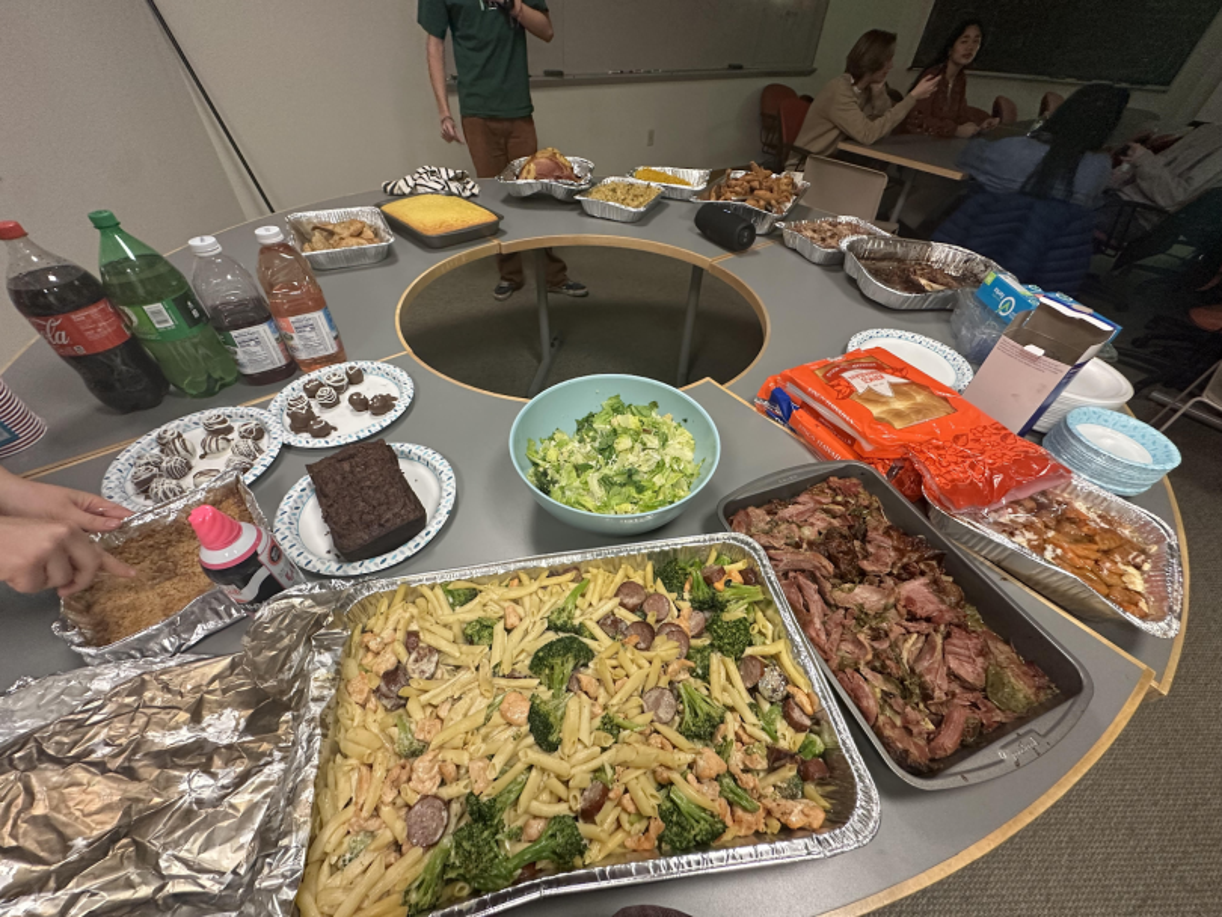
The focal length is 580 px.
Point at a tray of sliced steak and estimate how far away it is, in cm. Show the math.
Location: (911, 628)
Endpoints: (767, 477), (1035, 757)
Size in the image = sqrt((1035 - 767)^2 + (757 - 477)^2) = 388 px
Real size ≈ 37.5 cm
Depth = focal length * real size / size in the image = 580 * 37.5 / 388 = 56.1 cm
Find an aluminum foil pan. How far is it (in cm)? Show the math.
Location: (1071, 584)
Endpoints: (930, 521), (1183, 584)
Size in the image = sqrt((1183 - 930)^2 + (584 - 521)^2) = 261 px
Real size ≈ 27.9 cm
Depth = focal length * real size / size in the image = 580 * 27.9 / 261 = 62.0 cm
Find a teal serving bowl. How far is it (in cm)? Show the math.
Location: (590, 400)
Endpoints: (510, 432), (720, 453)
Size in the image = sqrt((720 - 510)^2 + (453 - 432)^2) = 211 px
Real size ≈ 26.8 cm
Depth = focal length * real size / size in the image = 580 * 26.8 / 211 = 73.7 cm
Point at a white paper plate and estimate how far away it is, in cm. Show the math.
Location: (317, 536)
Endpoints: (284, 548), (454, 481)
Size in the image = sqrt((454 - 284)^2 + (548 - 481)^2) = 183 px
Real size ≈ 20.5 cm
Depth = focal length * real size / size in the image = 580 * 20.5 / 183 = 65.0 cm
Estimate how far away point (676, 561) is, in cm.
59.7
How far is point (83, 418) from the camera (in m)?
0.769
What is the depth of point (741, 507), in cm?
66.3
